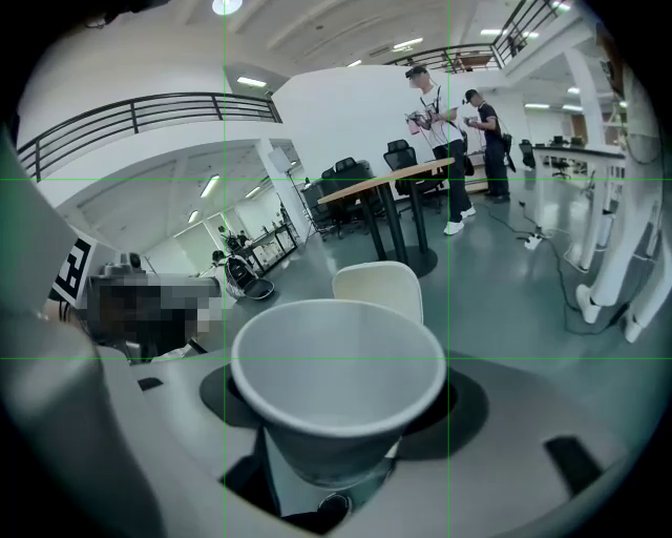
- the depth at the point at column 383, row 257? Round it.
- In camera coordinates, the point at column 383, row 257 has a depth of 1.5 m.
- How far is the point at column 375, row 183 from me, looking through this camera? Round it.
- The depth of the point at column 375, row 183 is 0.7 m.
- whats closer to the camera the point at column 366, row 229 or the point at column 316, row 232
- Of the point at column 366, row 229 and the point at column 316, row 232, the shallower in depth is the point at column 366, row 229.
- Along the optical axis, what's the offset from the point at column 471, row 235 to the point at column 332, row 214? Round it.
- Taking the point at column 471, row 235 as the reference, the point at column 332, row 214 is farther away by 1.3 m.
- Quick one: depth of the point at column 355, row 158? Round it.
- In this image, the depth of the point at column 355, row 158 is roughly 2.7 m.
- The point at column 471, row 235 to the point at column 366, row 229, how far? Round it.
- The distance from the point at column 471, row 235 to the point at column 366, row 229 is 1.4 m.
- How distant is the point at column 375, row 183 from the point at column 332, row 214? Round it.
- The point at column 332, row 214 and the point at column 375, row 183 are 2.0 m apart.
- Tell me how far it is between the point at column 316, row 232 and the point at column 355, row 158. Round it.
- A string stretched from the point at column 316, row 232 to the point at column 355, row 158 would measure 1.7 m.
